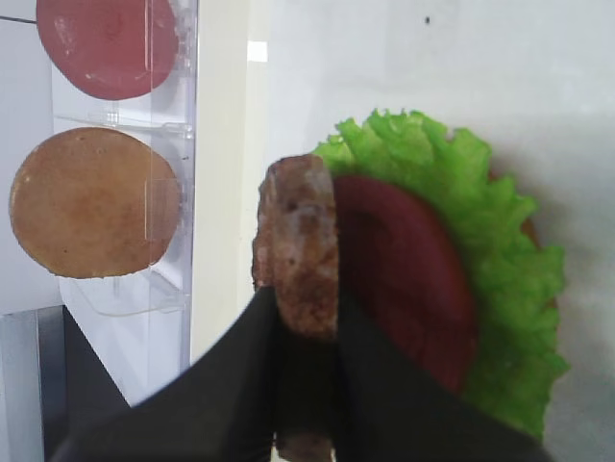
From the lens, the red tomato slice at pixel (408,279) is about 5.0 inches away.
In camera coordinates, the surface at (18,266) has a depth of 26.6 inches.
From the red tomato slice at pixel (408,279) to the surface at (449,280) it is 0.4 inches.
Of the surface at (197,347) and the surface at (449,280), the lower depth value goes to the surface at (449,280).
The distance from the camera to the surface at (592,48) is 4.6 inches.
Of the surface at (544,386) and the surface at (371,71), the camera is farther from the surface at (371,71).
